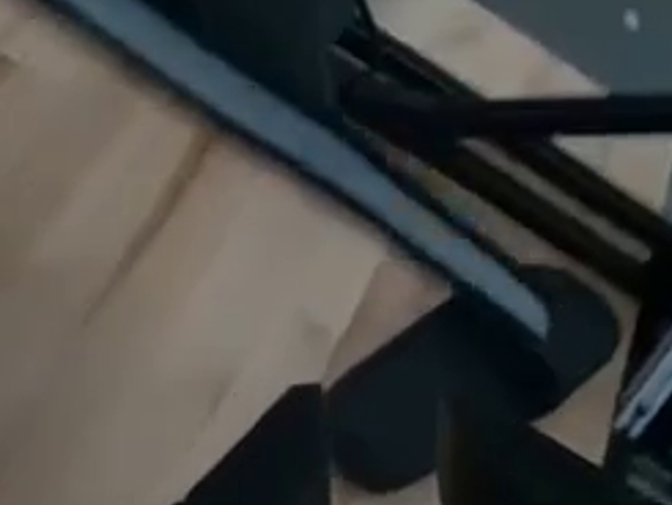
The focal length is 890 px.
Q: The spot at (108, 97) — depth (centimetres)?
A: Close to 57.3 cm.
Q: Determine the distance from the spot at (39, 97) to the spot at (591, 454). (Unit: centimetres)
A: Best guess: 43.0 cm.
Q: How do the spot at (591, 454) and the spot at (591, 4) compare, which is closer to the camera?
A: The spot at (591, 454), by the look of it.
Q: Is it the case that the spot at (89, 316) lies farther from the camera than the spot at (549, 465)?
A: yes
Q: Using depth, how far is the spot at (549, 465) from the spot at (89, 316) (centimetres)?
A: It's about 44.7 cm.
Q: From the viewpoint of this shot, is the spot at (72, 188) under 36 cm away?
A: no
Q: Looking at this photo, what's the depth of the spot at (39, 97) (centimetres)?
A: Maybe 55.2 cm.
